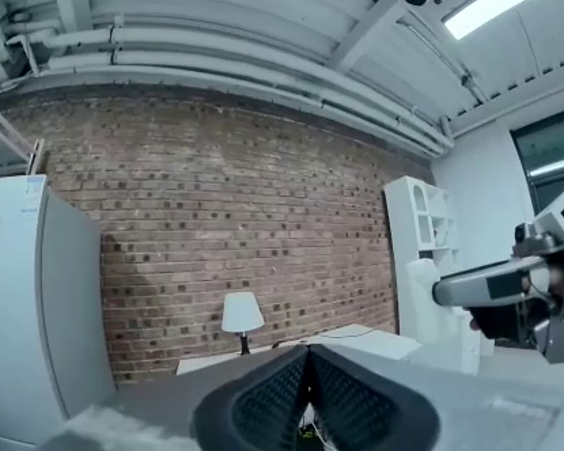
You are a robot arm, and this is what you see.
Estimate how far from the lens pixel (224, 178) is. Give it in centimetres.
around 126 cm
i need the depth for pixel (201, 118)
Give it in centimetres.
around 129 cm
Is pixel (362, 321) more in the foreground than pixel (233, 243)?
no
Camera distance of pixel (489, 258), in centimetres?
around 158 cm
Nearer to camera: pixel (377, 141), or pixel (317, 156)?
pixel (317, 156)
